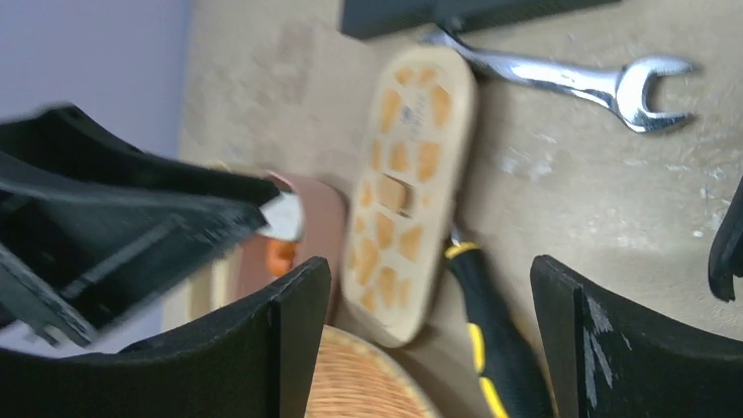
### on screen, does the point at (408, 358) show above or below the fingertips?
below

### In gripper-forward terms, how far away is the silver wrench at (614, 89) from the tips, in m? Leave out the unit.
0.086

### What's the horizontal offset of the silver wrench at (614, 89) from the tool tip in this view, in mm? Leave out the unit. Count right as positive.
+82

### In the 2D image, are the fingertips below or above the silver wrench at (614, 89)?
below

